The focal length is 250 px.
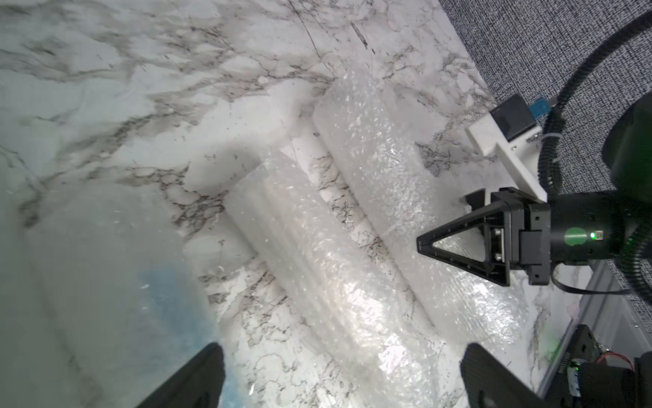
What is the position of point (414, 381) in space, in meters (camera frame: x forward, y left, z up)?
(0.200, -0.072, -0.136)

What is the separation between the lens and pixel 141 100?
0.242 meters

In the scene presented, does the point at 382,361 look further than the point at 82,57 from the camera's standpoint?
No

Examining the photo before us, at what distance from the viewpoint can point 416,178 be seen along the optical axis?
0.867 feet

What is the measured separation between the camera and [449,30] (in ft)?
1.736

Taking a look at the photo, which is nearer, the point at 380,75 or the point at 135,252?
the point at 135,252

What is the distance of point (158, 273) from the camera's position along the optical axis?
0.166m

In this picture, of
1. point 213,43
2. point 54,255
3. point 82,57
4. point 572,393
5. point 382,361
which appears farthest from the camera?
point 572,393

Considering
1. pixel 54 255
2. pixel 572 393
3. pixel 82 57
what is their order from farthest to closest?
pixel 572 393 → pixel 82 57 → pixel 54 255

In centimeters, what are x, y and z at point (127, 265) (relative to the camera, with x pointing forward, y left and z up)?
(16.0, 12.0, -3.6)

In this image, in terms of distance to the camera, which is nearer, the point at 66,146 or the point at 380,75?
the point at 66,146

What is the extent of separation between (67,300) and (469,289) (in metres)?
0.307

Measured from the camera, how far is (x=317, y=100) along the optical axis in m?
0.326

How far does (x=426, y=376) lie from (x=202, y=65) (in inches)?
13.85

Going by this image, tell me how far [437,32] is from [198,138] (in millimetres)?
502

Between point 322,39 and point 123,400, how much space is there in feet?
1.311

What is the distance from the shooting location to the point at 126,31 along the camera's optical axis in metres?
0.257

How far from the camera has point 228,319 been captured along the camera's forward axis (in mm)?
213

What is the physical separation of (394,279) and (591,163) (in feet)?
1.673

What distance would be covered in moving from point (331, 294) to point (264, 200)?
0.280ft

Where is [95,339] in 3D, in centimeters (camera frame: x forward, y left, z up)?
(14.4, 12.6, -7.0)

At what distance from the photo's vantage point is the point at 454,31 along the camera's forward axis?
53.4cm

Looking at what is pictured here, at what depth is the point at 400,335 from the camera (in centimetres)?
20.4
